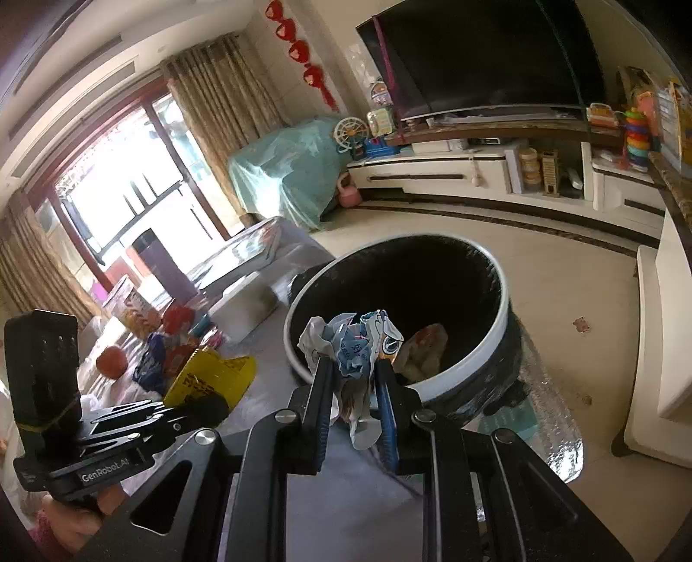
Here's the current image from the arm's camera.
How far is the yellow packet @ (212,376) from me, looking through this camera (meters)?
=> It's about 0.180 meters away.
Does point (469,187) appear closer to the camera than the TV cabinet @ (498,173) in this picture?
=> No.
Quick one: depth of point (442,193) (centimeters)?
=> Roughly 129.1 centimeters.
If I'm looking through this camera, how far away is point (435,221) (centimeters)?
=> Maybe 128.0 centimeters.
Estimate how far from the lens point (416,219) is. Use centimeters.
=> I'd say 138.4 centimeters.
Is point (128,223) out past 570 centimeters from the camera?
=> No.
